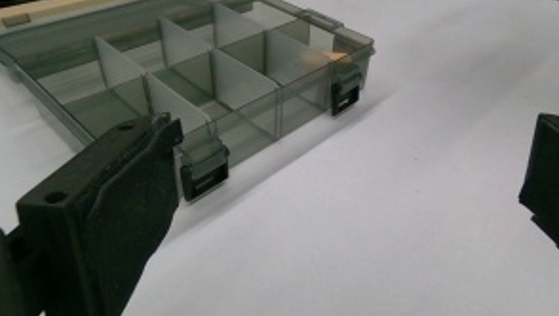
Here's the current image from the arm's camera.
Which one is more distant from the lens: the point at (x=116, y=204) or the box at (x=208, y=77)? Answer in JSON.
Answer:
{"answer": "box at (x=208, y=77)"}
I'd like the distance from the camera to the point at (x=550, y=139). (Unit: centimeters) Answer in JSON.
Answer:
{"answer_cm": 8.3}
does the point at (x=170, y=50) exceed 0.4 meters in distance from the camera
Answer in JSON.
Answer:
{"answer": false}
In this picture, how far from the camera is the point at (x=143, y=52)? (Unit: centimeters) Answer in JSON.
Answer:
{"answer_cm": 31.6}
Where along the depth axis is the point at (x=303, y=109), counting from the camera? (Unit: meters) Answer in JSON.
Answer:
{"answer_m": 0.269}
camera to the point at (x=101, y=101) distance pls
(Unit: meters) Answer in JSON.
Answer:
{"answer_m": 0.237}
